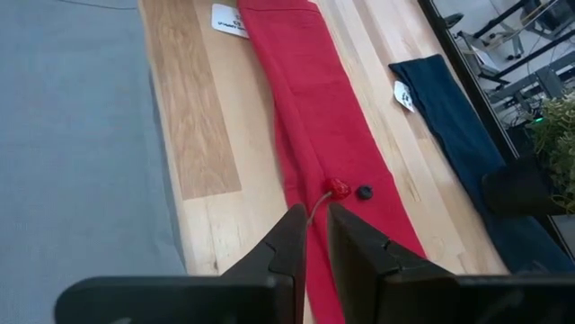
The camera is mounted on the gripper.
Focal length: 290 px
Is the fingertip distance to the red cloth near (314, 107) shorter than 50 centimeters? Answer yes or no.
yes
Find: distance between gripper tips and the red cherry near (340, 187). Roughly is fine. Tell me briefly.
Roughly 15 centimeters.
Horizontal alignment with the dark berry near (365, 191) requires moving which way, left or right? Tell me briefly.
Right, that's it.
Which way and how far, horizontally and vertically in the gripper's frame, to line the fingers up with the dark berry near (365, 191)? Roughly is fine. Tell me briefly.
Shift 6 centimeters to the right and 7 centimeters down.
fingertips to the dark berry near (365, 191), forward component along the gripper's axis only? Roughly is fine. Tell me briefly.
That'd be 16 centimeters.
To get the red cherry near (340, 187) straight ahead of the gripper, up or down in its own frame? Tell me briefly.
Move the gripper down.
